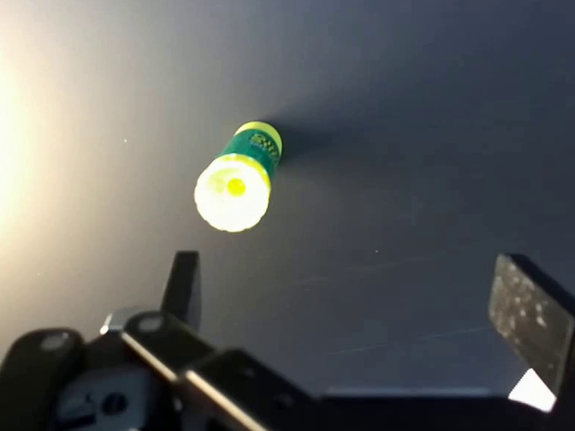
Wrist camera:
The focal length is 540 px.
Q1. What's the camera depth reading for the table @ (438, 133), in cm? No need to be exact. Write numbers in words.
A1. Thirty-three centimetres.

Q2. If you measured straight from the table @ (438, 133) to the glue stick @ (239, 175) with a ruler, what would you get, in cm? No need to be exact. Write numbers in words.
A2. Sixteen centimetres.

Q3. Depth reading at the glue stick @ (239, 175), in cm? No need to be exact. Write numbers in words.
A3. Twenty-two centimetres.

